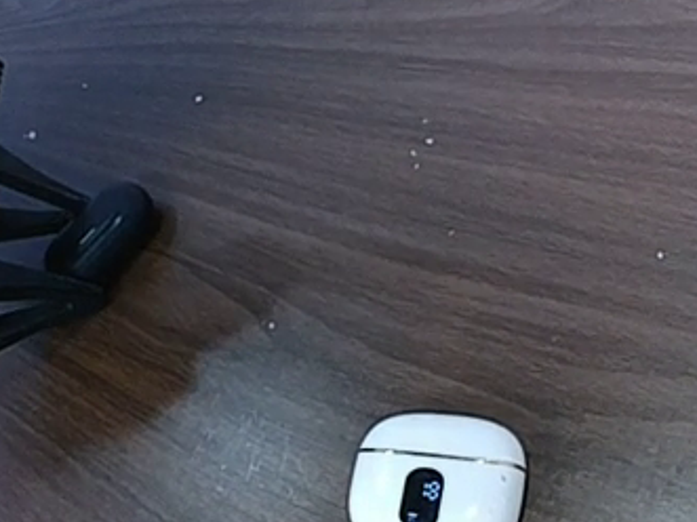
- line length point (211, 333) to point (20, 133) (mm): 249
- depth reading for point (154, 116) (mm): 384
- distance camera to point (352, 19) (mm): 357
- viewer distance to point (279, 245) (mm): 302
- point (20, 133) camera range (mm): 440
